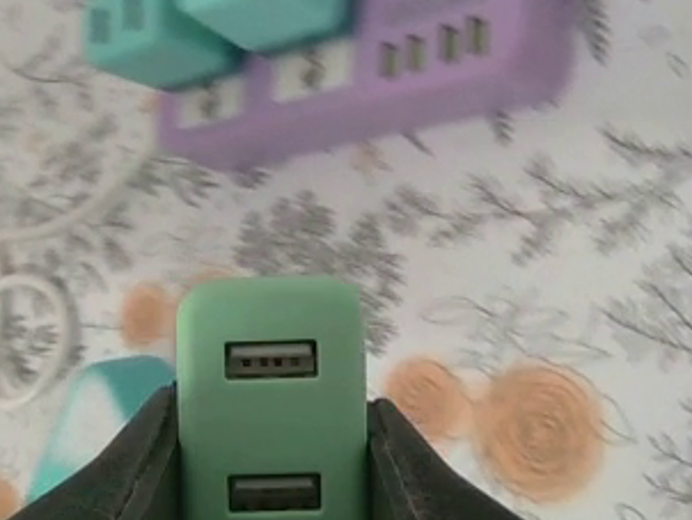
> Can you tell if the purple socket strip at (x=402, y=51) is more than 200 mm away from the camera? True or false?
True.
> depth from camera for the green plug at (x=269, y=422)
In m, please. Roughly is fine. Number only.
0.12
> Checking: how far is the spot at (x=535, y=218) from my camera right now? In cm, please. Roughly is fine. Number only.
28
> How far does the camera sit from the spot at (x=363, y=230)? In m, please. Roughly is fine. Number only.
0.32
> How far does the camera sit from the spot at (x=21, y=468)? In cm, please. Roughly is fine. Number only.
42
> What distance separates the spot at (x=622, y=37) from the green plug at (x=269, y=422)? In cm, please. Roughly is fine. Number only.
20
